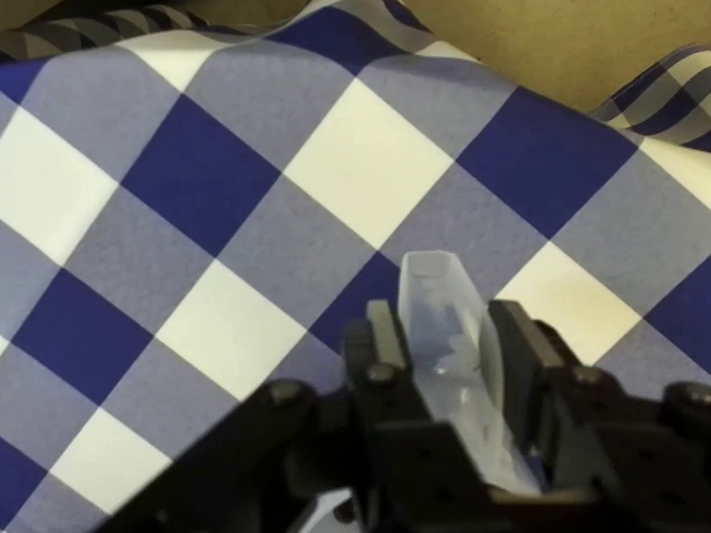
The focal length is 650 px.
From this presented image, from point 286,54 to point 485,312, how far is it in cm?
11.2

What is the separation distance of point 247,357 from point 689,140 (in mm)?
320

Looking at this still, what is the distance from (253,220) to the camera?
234mm

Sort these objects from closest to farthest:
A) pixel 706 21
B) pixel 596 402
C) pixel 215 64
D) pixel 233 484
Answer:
pixel 233 484 → pixel 596 402 → pixel 215 64 → pixel 706 21

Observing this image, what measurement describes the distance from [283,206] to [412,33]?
0.092 m

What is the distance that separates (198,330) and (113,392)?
47mm

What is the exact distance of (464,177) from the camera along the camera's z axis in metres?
0.225

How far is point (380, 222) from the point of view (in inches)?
9.10

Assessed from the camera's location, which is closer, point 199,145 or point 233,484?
point 233,484

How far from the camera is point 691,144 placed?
1.339 ft

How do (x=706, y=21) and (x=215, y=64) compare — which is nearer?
(x=215, y=64)

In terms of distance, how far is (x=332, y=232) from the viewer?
0.233m

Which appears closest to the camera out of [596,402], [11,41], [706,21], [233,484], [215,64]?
[233,484]

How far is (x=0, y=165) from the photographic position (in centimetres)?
23.4

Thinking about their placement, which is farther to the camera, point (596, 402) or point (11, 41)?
point (11, 41)

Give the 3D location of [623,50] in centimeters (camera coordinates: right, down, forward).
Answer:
(36.0, -29.2, 90.0)

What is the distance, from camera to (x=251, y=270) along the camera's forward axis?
0.785 ft

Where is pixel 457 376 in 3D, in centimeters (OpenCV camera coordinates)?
(2.5, 2.8, 16.3)

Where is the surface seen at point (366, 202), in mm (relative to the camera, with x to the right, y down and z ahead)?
(4, -22, 229)

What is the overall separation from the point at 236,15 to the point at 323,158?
0.767m

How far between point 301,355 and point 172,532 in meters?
0.162

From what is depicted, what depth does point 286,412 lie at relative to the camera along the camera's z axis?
113 mm

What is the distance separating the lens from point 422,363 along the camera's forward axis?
0.532 feet
